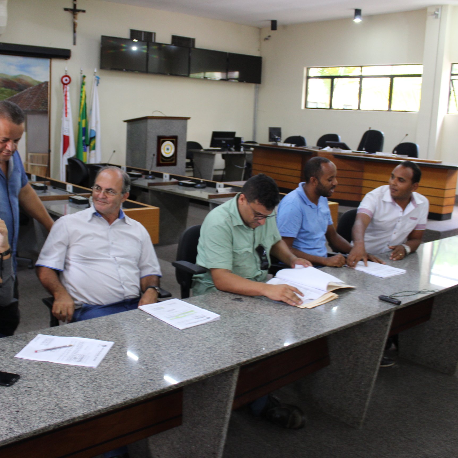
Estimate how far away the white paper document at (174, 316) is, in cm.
200.8
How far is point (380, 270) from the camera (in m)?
2.766
